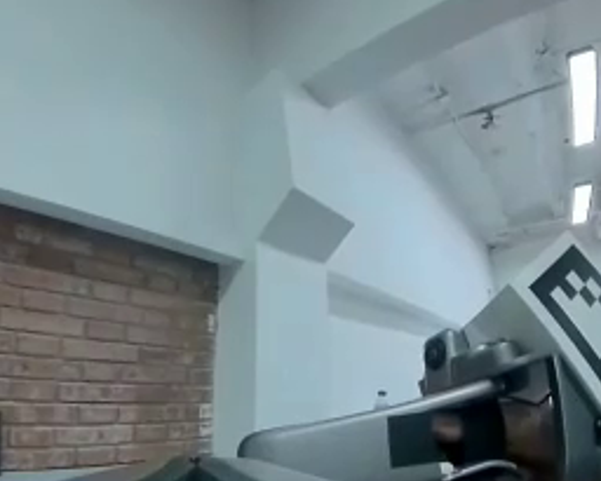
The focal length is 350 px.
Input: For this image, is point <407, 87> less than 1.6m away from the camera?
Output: No
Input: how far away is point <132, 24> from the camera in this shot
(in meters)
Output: It's roughly 1.1m from the lens.
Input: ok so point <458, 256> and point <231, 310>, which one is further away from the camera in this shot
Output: Point <458, 256>, by depth.
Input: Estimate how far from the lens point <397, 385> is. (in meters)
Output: Looks like 2.5m.
